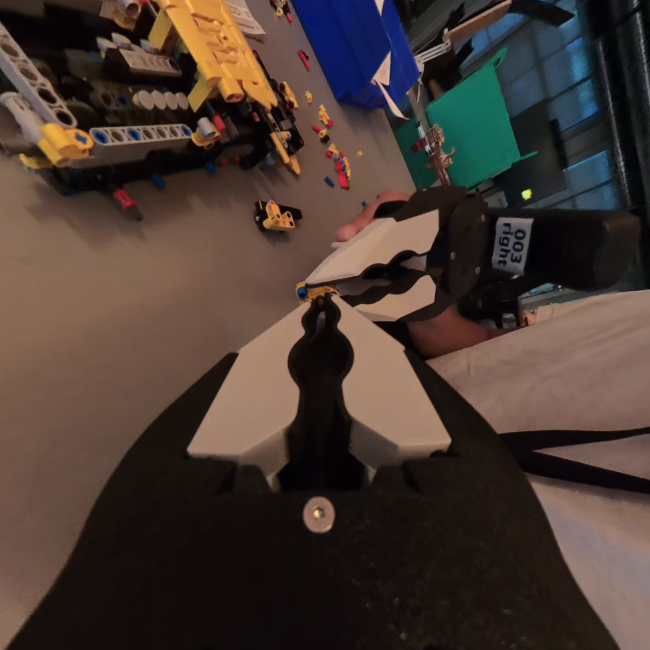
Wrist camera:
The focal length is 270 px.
Is the point at [599, 187] nearer the camera than the point at [243, 377] is?
A) Yes
B) No
B)
From this vantage point, how far off is the point at [72, 250]?
A) 74 mm
B) 245 mm
C) 446 mm
D) 134 mm
D)
Order the point at [516, 322] and the point at [573, 298] by distance to the camera: which is closest?
A) the point at [573, 298]
B) the point at [516, 322]
B)
Find the distance between the point at [72, 250] and the point at [516, 322].
A) 6256 mm
B) 3971 mm
B)
